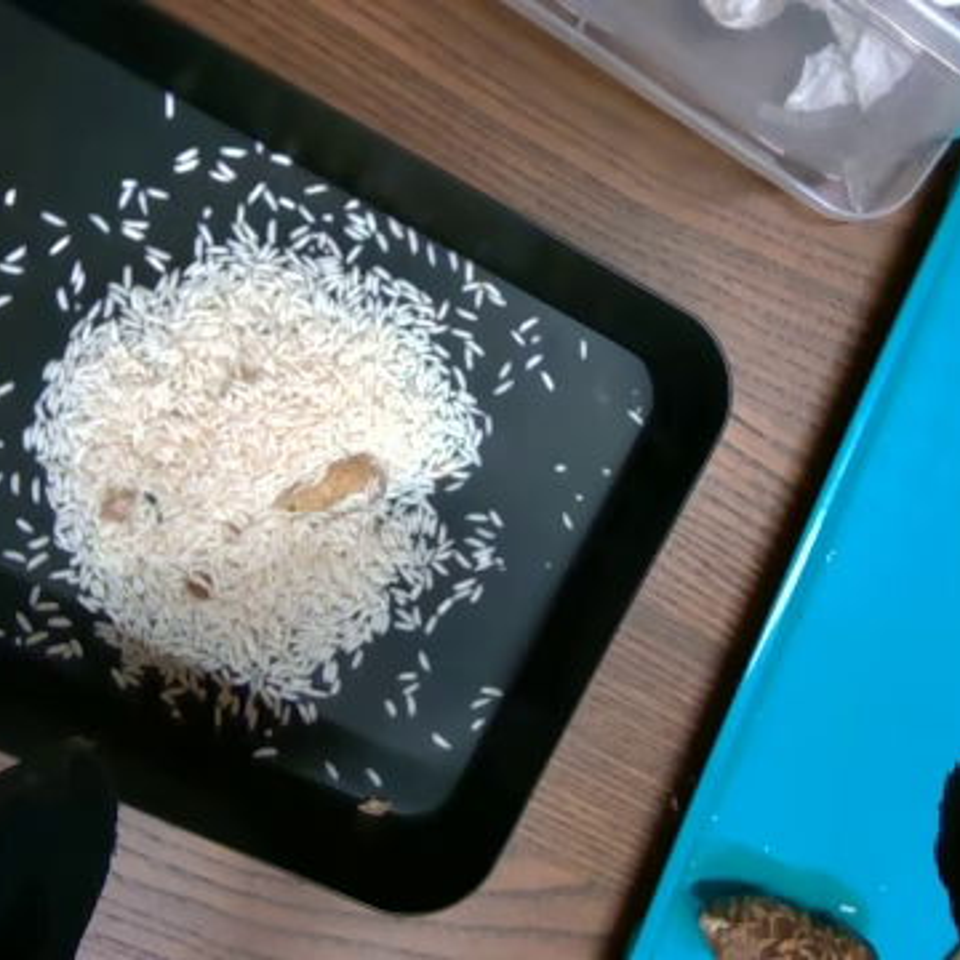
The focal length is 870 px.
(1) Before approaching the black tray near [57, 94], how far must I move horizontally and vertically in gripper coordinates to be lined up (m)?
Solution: Left 0.13 metres and up 0.06 metres
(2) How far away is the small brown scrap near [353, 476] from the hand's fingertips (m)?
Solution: 0.17 metres
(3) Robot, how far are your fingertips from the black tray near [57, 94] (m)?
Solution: 0.25 metres
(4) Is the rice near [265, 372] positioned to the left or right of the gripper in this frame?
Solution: Left
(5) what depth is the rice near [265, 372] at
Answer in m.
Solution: 0.25 metres
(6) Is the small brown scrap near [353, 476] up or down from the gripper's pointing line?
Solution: Down
